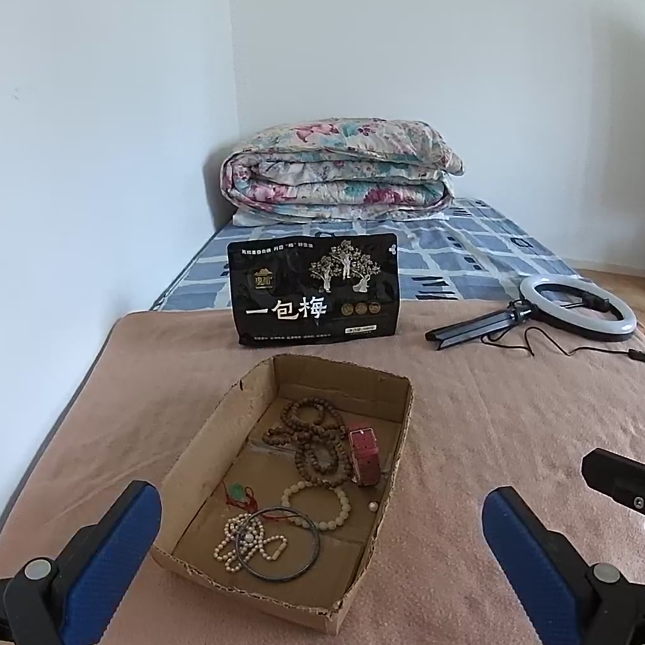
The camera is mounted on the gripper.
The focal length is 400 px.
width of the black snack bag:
15.1 cm
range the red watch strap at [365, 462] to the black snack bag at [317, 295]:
28.4 cm
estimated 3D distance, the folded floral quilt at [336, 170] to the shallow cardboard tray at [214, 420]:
97.2 cm
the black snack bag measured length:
23.5 cm
